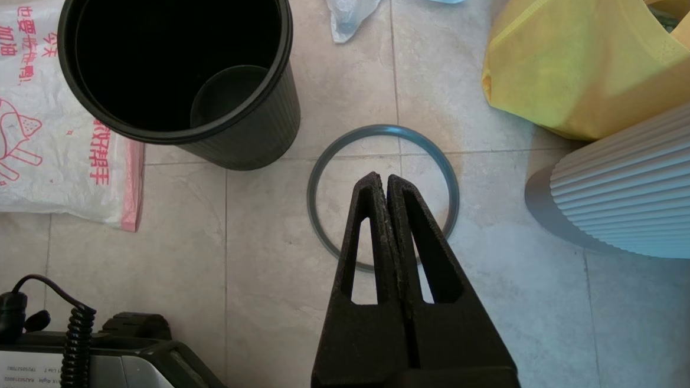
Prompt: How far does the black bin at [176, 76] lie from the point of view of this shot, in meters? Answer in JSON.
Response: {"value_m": 0.622}

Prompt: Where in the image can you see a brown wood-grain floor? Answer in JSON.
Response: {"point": null}

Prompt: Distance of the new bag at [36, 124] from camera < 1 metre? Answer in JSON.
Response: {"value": true}

